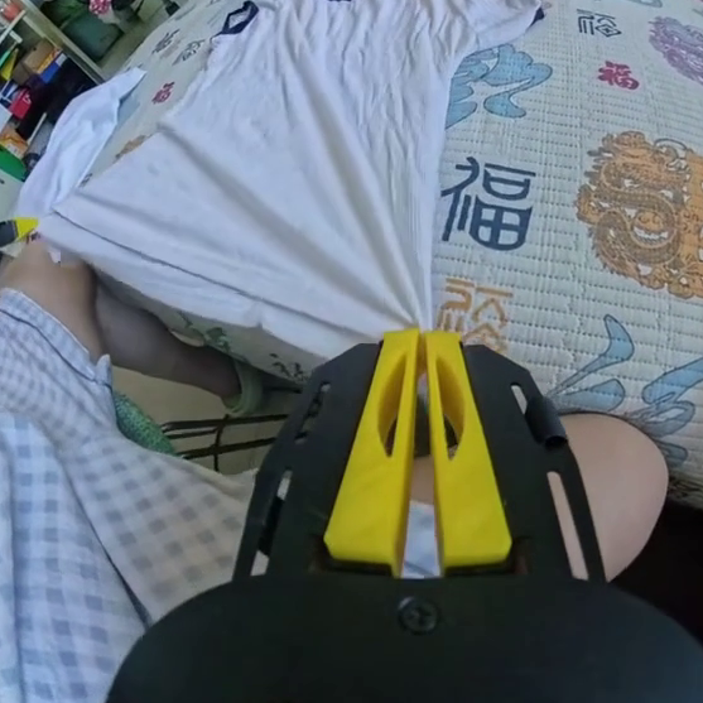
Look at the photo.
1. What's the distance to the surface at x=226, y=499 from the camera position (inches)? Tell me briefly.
The camera is separated from the surface at x=226, y=499 by 8.6 inches.
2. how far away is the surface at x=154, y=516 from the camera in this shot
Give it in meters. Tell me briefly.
The surface at x=154, y=516 has a depth from the camera of 0.201 meters.
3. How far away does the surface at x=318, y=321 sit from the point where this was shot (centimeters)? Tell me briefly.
The z-distance from the camera to the surface at x=318, y=321 is 30.1 centimeters.
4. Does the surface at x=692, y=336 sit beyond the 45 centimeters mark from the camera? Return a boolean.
False
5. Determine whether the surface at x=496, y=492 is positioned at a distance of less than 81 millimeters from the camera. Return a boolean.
True
